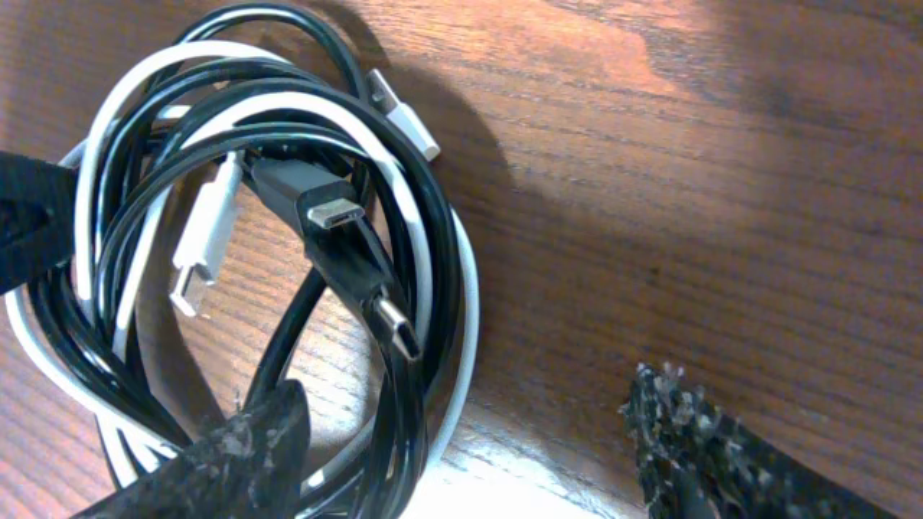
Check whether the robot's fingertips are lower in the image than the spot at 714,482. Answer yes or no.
no
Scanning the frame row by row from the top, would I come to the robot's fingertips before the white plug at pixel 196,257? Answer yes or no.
no
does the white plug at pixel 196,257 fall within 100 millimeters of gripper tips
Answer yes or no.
yes
